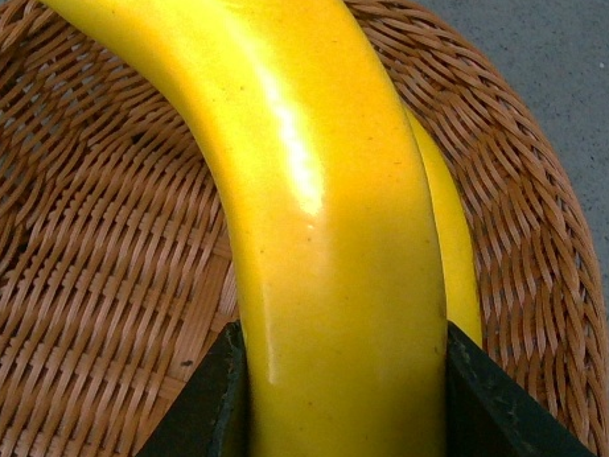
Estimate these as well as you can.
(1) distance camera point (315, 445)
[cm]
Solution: I'd estimate 8.0 cm.
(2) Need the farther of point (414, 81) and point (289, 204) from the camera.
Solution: Point (414, 81) is farther.
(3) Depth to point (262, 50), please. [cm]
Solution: It's about 8.2 cm away.
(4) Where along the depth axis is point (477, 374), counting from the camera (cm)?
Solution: I'd estimate 8.2 cm.
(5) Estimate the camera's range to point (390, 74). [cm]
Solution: Estimated at 25.1 cm.
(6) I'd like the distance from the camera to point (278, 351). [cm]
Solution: Maybe 8.1 cm.
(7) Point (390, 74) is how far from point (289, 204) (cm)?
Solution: 18.9 cm
